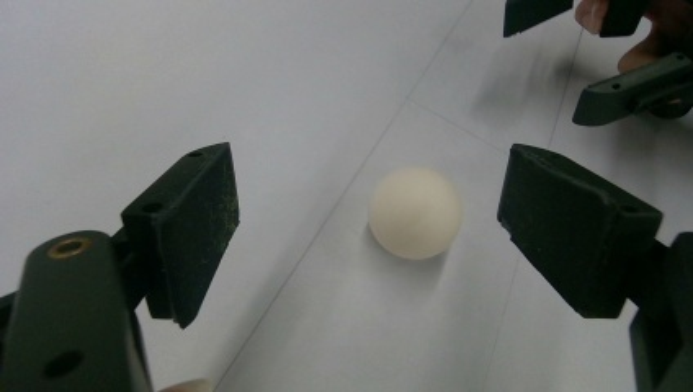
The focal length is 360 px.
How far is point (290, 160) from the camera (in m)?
0.179
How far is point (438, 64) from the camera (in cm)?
24.2
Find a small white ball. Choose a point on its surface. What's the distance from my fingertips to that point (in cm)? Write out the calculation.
Where the fingertips would meet: pixel (361, 180), depth ≈ 10.8 cm
Small white ball: pixel (414, 214), depth ≈ 13.7 cm
Ahead = object depth − fingertip depth = 13.7 − 10.8 = 2.9 cm
Right of the fingertips ≈ 2.2 cm
Down from the fingertips ≈ 1.2 cm
Straight-line distance = √(ahead² + right² + down²) = √(2.9² + 2.2² + 1.2²) = 3.8 cm
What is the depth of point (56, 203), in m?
0.145
